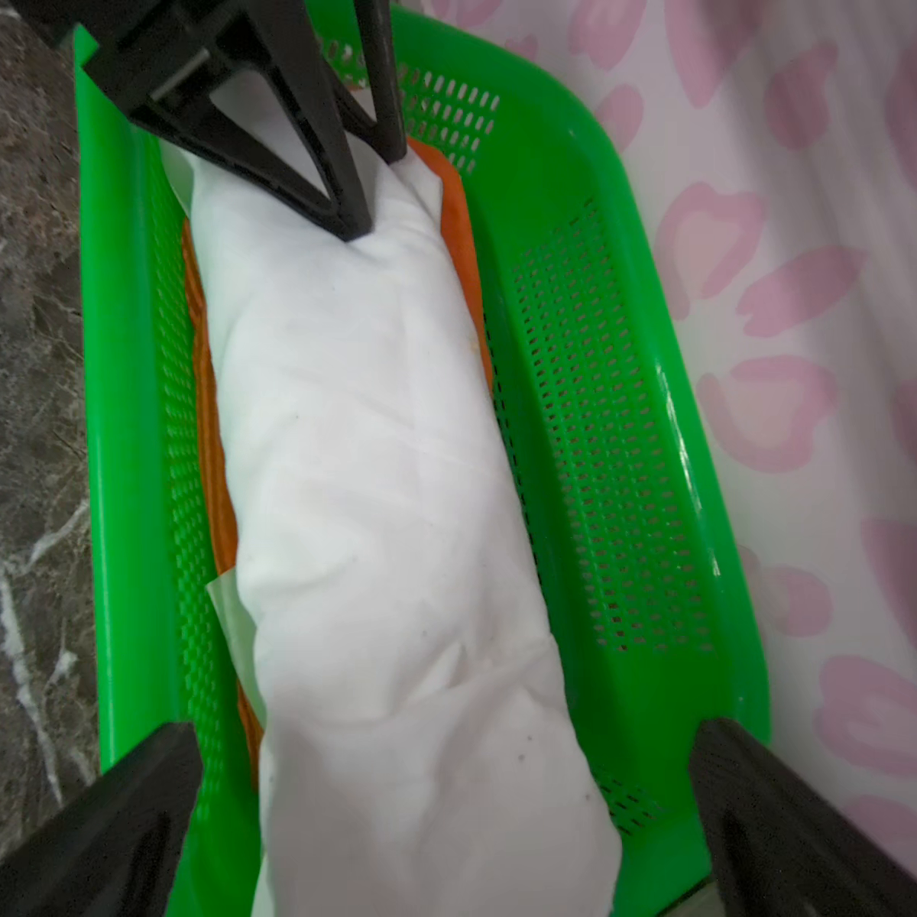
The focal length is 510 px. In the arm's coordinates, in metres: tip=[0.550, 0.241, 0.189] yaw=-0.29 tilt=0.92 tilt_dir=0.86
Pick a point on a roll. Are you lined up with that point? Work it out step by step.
Roll: at (371, 476)
Spot straight below the gripper: (368, 729)
Gap right in the picture ≈ -0.002 m
Gap up in the picture ≈ 0.062 m
Picture right, in the arm's axes = (cos(yaw), sin(yaw)) = (cos(-0.29), sin(-0.29)) = (0.958, -0.286)
Picture up, in the arm's axes = (-sin(yaw), cos(yaw)) = (0.286, 0.958)
Move = gap right * picture right + gap up * picture up = -0.002 * (0.958, -0.286) + 0.062 * (0.286, 0.958) = (0.016, 0.060) m
Goal = tip + move = (0.550, 0.241) + (0.016, 0.060) = (0.566, 0.301) m
Length of the move = sqrt(0.016^2 + 0.060^2) = 0.062 m
Lined up (within 0.02 m)? 0.062 >= 0.02, so no
